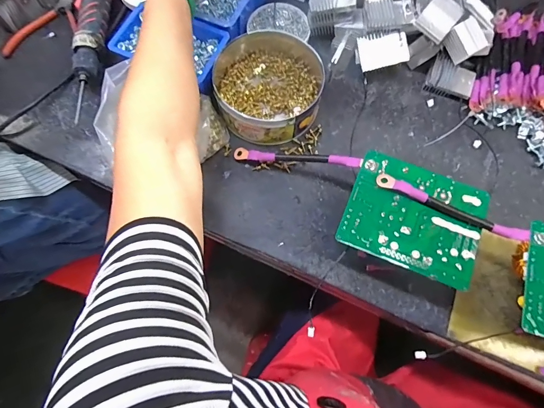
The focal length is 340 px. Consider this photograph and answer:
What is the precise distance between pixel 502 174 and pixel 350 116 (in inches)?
8.92

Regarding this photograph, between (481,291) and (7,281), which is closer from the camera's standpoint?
(481,291)

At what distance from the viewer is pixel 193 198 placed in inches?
11.80

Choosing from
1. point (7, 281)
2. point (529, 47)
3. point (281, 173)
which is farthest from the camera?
point (7, 281)

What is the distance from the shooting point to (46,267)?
2.167 ft

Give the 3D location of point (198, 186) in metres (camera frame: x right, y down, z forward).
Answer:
(-0.068, -0.016, 0.316)

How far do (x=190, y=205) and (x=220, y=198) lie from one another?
0.172 m

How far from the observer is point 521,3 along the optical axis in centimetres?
57.6

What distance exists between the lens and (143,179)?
28.6 centimetres

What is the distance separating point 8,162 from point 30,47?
199mm

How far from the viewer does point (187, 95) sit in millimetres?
339

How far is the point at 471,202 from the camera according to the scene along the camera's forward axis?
396 millimetres

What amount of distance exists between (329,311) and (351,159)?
0.983 feet

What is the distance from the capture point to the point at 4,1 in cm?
50.8

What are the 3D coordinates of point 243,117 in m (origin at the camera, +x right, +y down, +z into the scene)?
(-0.037, -0.112, 0.445)

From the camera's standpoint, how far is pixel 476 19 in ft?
1.541

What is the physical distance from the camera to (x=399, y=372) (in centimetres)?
59.5

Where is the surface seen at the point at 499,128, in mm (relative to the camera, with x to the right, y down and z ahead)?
(332, -111, 500)

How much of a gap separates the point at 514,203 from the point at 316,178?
273 millimetres

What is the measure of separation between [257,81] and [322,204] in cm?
21.5

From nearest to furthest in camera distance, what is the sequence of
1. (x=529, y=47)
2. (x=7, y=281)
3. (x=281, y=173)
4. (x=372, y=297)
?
(x=372, y=297), (x=281, y=173), (x=529, y=47), (x=7, y=281)

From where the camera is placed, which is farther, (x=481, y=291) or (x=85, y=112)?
(x=85, y=112)

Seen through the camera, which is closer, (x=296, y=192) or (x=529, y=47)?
(x=296, y=192)
